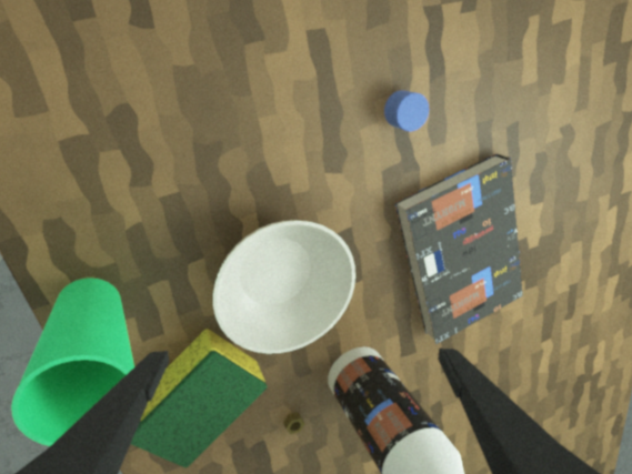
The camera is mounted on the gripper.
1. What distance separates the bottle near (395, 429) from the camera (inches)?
Around 15.6 inches.
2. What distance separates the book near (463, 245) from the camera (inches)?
Around 18.2 inches.
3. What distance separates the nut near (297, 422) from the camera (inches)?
Around 19.6 inches.
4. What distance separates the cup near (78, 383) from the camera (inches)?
Around 12.4 inches.
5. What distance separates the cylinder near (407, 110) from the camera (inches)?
Around 14.9 inches.
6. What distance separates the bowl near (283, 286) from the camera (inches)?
Around 16.6 inches.
